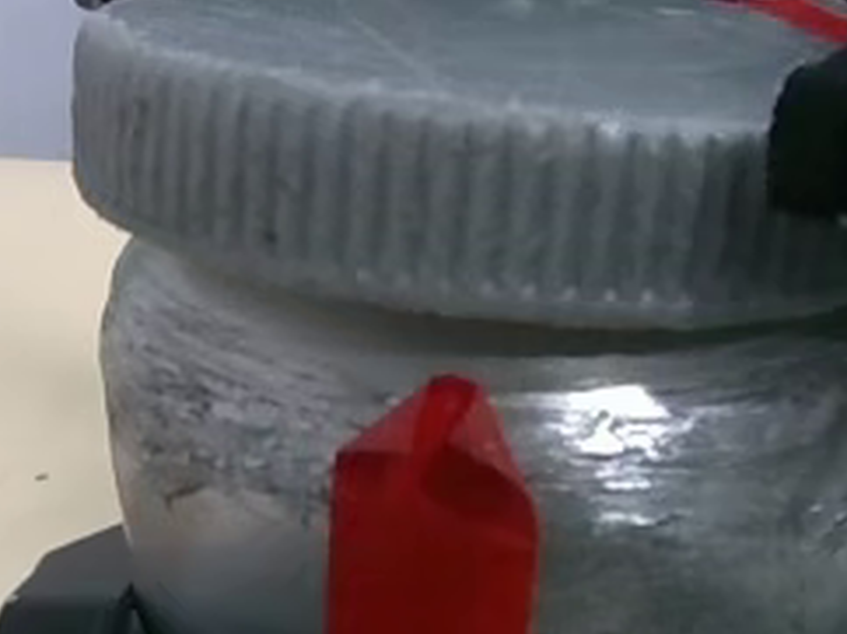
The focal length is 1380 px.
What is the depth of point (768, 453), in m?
0.064
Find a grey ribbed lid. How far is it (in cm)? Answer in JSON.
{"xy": [509, 138], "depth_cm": 5.7}
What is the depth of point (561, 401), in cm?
6.1
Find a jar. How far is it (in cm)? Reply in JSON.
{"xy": [383, 180], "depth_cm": 5.9}
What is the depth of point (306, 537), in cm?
6.6
